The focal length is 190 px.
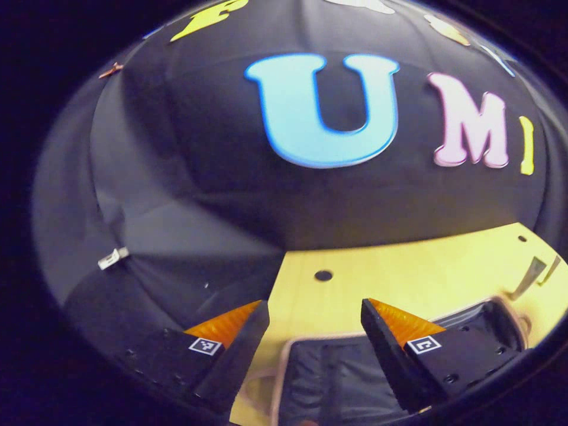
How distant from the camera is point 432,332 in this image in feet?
0.200

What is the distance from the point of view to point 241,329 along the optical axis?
0.303ft

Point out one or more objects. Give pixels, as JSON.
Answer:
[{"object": "wooden table", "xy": [420, 278]}, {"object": "metal clip", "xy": [113, 258]}, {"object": "suitcase", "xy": [320, 378]}]

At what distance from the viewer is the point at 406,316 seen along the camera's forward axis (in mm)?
85

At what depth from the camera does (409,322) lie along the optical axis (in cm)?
7.8
